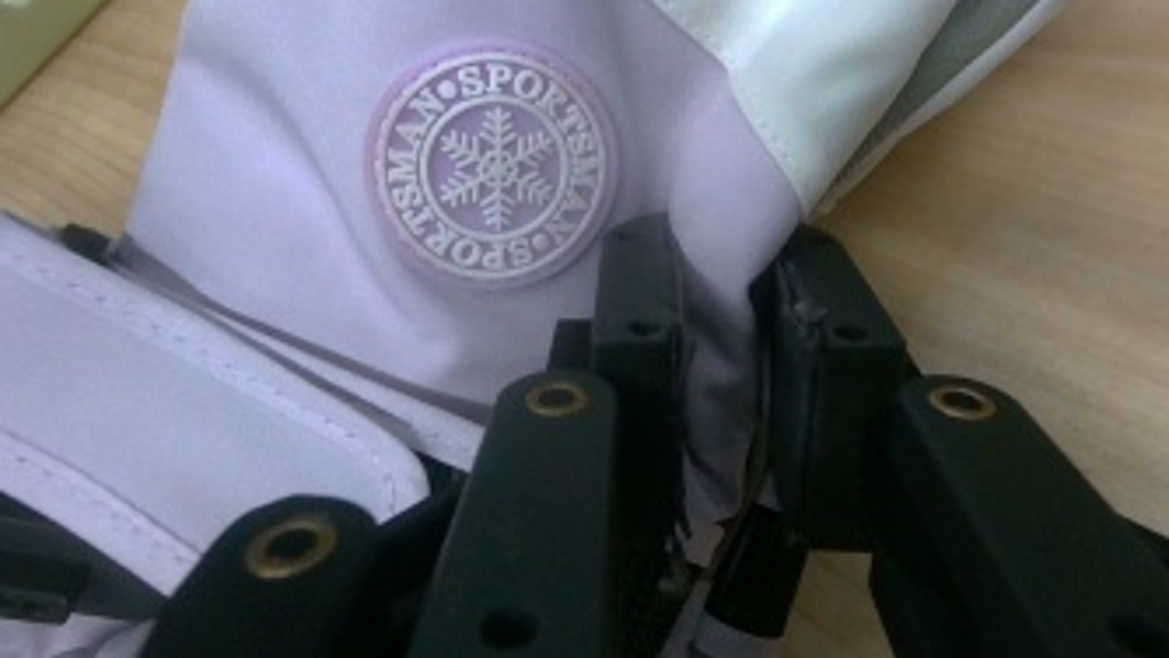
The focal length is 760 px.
Depth of the round snowflake badge from the viewer?
a: 0.4 inches b: 1.6 inches c: 0.8 inches d: 3.5 inches
-> d
how wide the round snowflake badge is?
a: 1.8 inches b: 1.1 inches
-> b
